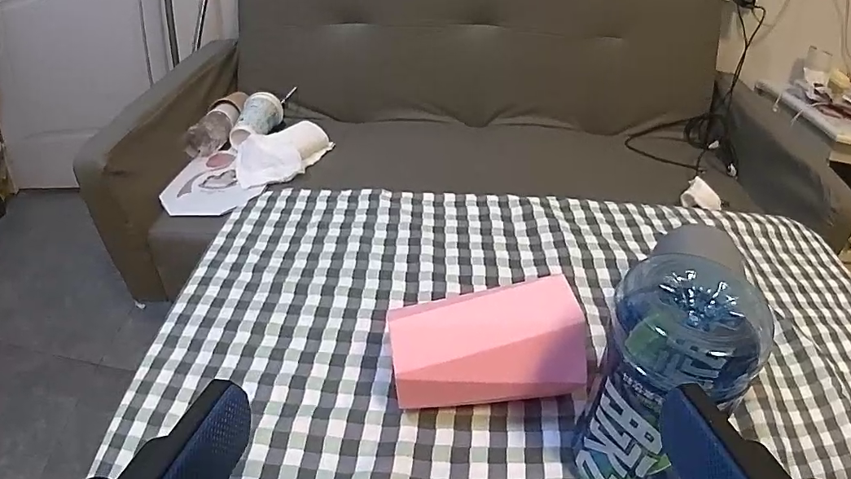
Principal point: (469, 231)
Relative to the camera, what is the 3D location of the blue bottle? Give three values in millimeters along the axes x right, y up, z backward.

(88, -29, -172)

